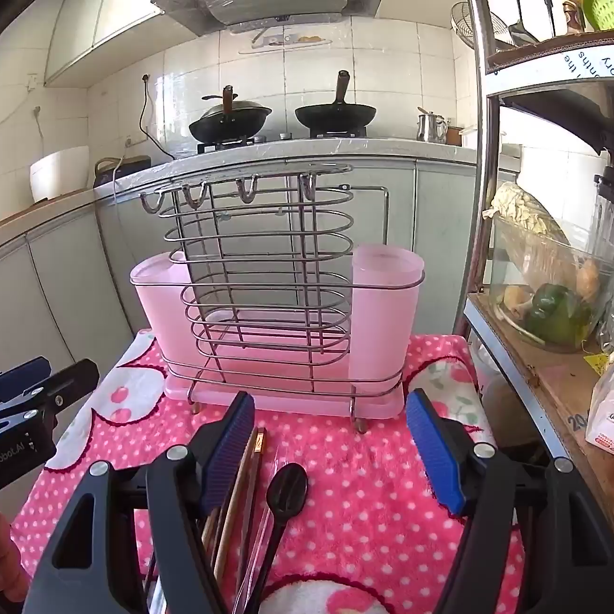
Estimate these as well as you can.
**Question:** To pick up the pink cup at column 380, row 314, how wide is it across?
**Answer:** ~5.1 cm

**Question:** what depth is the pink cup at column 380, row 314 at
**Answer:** ~22.6 cm

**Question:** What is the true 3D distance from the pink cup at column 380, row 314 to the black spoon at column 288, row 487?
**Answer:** ~16.4 cm

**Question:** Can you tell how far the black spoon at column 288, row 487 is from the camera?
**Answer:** ~21.7 cm

